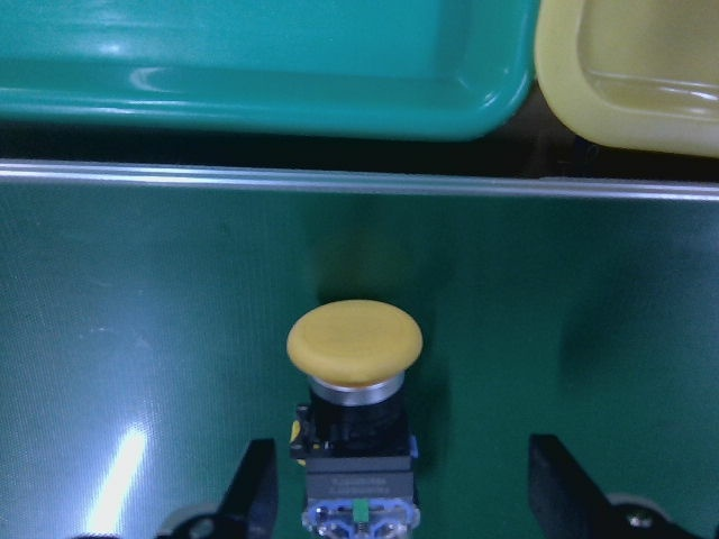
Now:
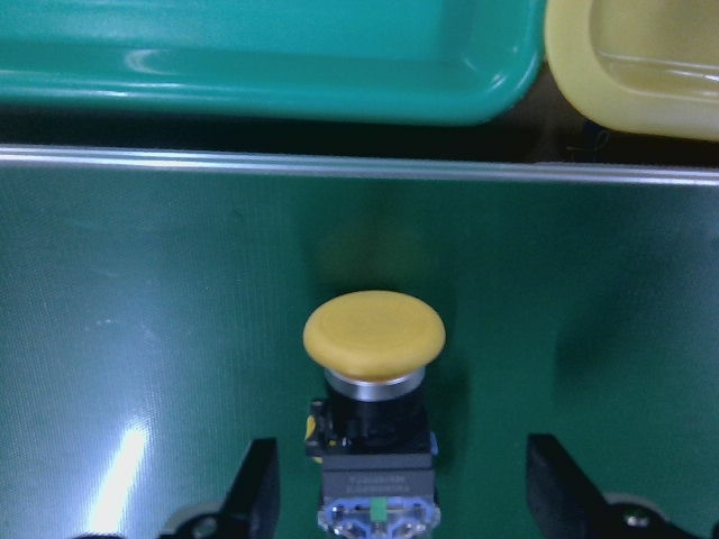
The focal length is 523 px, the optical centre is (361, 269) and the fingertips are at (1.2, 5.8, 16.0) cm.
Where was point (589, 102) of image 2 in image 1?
[578, 119]
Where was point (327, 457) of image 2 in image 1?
[310, 460]
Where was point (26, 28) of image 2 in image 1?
[33, 48]
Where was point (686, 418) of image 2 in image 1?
[681, 417]
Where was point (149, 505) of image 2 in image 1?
[142, 507]
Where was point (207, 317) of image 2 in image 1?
[197, 325]
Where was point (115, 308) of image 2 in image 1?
[108, 317]
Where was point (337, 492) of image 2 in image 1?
[320, 494]
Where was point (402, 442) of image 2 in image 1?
[382, 445]
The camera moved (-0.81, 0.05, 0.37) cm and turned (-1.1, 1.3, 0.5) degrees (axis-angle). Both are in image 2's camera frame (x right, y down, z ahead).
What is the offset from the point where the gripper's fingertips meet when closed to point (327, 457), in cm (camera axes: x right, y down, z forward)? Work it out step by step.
Match in image 1: (310, 460)
Lens distortion: small
Without the rotation = (310, 460) rotated by (1.1, -1.3, -0.5) degrees = (300, 450)
Disparity in x = 300 - 327 = -27 px
Pixels from centre = 300 - 361 = -61 px
Depth = (focal length * move right - pixels from centre * move ahead) / disparity = (523 * (-0.81) - (-61) * 0.37) / (-27) = (-423.63 - (-22.57)) / (-27) = -401.06 / (-27) = 14.9 cm
Right of the camera = (x - centre x) * depth / focal length = (327 - 361) * 14.9 / 523 = -1.0 cm
Down from the camera = (y - centre y) * depth / focal length = (457 - 269) * 14.9 / 523 = 5.4 cm
Offset = (right, down, depth) - fingertips = (-1.0, 5.4, 14.9) - (1.2, 5.8, 16.0) = (-2.2, -0.4, -1.1) cm
If I closed now, would that point be between the fingertips? maybe
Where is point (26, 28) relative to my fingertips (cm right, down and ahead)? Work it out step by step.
Match in image 1: (33, 48)
Lens distortion: small
Without the rotation = (33, 48) rotated by (1.1, -1.3, -0.5) degrees = (11, 36)
Disparity in x = 11 - 26 = -15 px
Pixels from centre = 11 - 361 = -350 px
Depth = (focal length * move right - pixels from centre * move ahead) / disparity = (523 * (-0.81) - (-350) * 0.37) / (-15) = (-423.63 - (-129.5)) / (-15) = -294.13 / (-15) = 19.6 cm
Right of the camera ≈ -12.7 cm
Down from the camera ≈ -9.1 cm
Offset = (right, down, depth) - fingertips = (-12.7, -9.1, 19.6) - (1.2, 5.8, 16.0) = (-13.9, -14.9, 3.6) cm
If I closed now, would that point be between the fingertips? no
